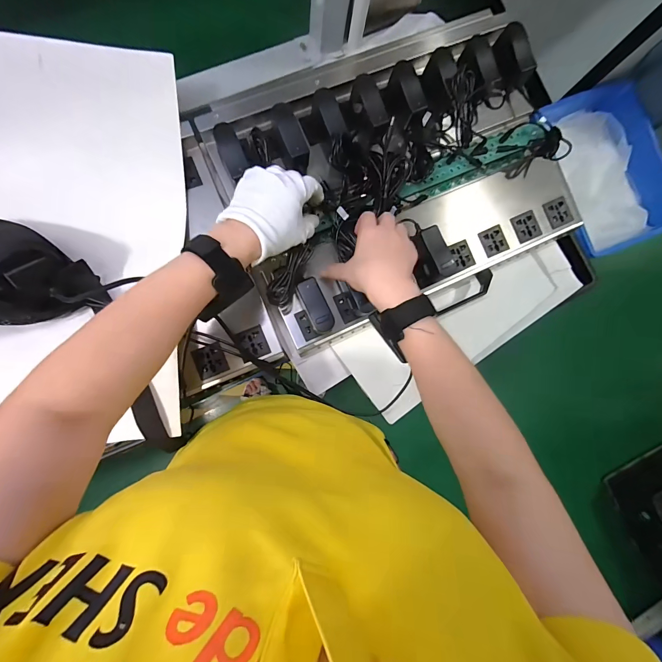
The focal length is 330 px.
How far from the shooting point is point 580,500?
1442 millimetres

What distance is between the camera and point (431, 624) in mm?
155

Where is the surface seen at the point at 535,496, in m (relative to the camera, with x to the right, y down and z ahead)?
(0.160, 0.129, 0.259)

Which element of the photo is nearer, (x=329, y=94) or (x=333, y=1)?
(x=329, y=94)

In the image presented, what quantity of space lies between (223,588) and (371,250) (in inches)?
12.20

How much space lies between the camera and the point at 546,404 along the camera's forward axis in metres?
1.757

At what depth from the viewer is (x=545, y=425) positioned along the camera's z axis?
5.758 ft

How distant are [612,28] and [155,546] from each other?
1702mm

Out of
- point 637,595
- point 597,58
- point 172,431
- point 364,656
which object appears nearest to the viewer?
point 364,656

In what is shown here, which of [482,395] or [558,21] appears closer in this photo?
[482,395]

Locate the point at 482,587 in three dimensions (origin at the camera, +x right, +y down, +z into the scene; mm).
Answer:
(82, 139, 180)

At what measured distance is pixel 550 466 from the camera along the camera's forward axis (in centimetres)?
159.4

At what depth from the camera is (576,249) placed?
32.04 inches

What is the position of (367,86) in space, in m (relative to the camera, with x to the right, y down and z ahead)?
(0.050, -0.332, 0.450)

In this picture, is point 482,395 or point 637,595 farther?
point 637,595

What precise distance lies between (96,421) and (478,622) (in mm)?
256

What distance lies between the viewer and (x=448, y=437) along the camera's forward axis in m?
0.306

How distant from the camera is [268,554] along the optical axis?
0.162 meters

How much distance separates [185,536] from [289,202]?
30.5 centimetres

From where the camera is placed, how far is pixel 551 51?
47.29 inches

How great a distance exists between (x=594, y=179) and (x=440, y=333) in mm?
1380

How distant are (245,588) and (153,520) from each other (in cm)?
6.1

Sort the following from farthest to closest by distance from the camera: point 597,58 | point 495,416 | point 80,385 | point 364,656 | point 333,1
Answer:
point 597,58 > point 333,1 > point 495,416 > point 80,385 > point 364,656
